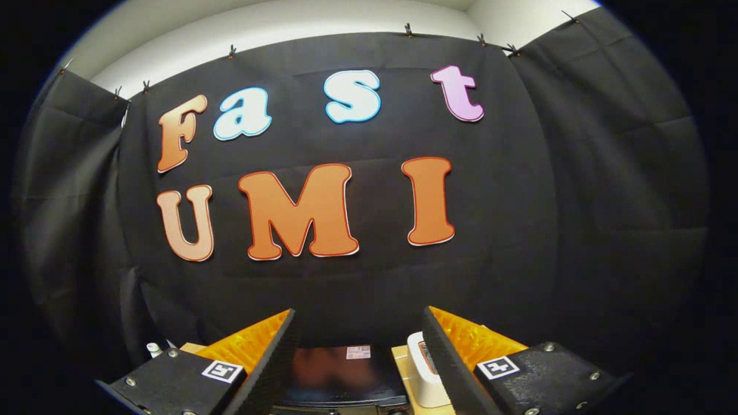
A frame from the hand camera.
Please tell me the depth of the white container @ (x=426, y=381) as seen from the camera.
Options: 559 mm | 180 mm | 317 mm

317 mm

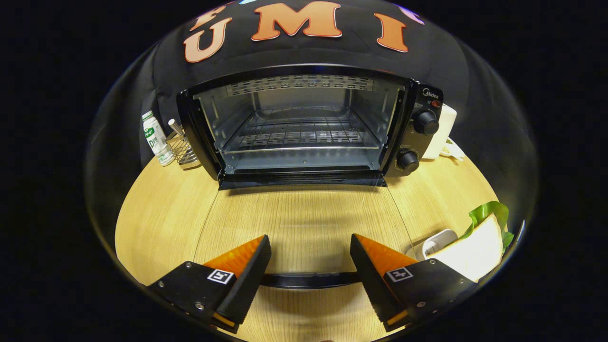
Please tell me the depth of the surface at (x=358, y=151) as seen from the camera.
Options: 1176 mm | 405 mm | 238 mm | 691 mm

238 mm

